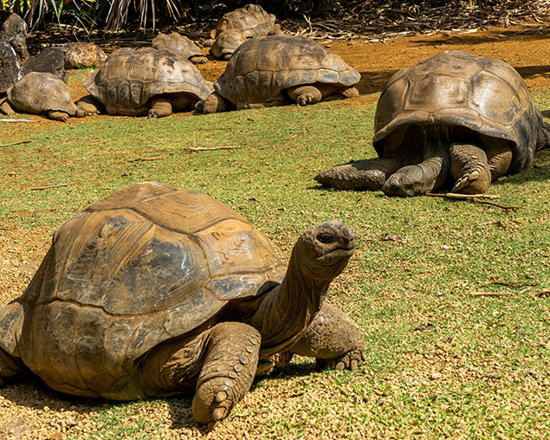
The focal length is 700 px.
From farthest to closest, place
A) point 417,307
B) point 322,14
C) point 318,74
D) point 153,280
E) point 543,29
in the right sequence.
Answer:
point 322,14 → point 543,29 → point 318,74 → point 417,307 → point 153,280

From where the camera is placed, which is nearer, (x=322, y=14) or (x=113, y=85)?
(x=113, y=85)

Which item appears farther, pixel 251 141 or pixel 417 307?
pixel 251 141

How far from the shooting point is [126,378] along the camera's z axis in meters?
2.59

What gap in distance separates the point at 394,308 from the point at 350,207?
1735 mm

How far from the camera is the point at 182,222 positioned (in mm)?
2673

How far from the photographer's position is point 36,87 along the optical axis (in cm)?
984

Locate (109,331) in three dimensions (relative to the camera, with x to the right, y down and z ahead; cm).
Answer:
(-60, 40, 252)

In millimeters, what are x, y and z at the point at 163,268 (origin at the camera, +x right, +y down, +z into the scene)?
(-406, 174, 2535)

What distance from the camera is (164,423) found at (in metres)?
2.41

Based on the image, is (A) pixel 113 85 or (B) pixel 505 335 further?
(A) pixel 113 85

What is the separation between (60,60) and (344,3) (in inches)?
310

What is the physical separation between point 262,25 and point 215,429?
42.5 ft

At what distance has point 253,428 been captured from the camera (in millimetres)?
2314

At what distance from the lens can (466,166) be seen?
496 cm

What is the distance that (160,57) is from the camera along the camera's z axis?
10309mm

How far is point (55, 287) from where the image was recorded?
8.87ft

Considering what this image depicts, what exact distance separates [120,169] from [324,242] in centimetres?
470

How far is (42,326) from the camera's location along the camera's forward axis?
2704 mm

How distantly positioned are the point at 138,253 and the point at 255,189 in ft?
10.0

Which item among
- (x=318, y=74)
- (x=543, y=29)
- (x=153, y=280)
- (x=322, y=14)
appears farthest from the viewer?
(x=322, y=14)

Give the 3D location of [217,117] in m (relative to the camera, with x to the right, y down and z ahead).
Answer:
(-0.76, -1.37, 9.28)

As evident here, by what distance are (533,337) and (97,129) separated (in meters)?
7.01
